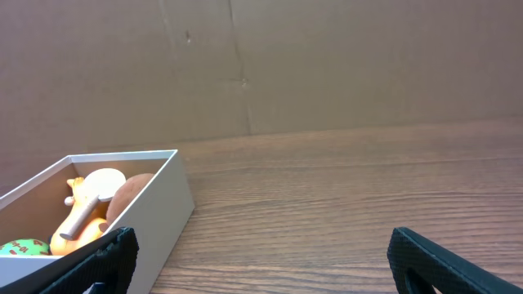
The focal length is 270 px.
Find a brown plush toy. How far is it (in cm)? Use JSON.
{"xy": [136, 182], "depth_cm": 33.2}
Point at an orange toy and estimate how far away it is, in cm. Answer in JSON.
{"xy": [93, 227], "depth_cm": 32.1}
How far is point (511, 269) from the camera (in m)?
0.262
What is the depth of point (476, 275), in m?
0.060
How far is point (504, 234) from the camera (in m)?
0.299
